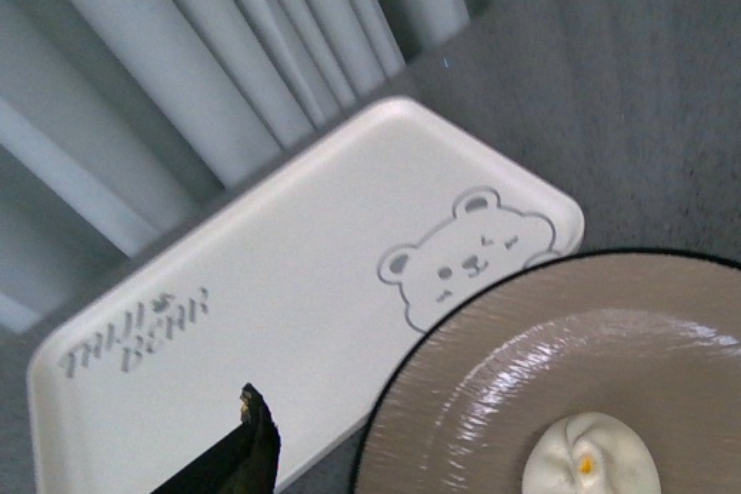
Your fingertips get to the round bun located at (590, 490) if you move the hand 40 mm to the right, 90 mm down and 69 mm forward.
The distance separating the plate located at (713, 331) from the fingertips is 179 mm.
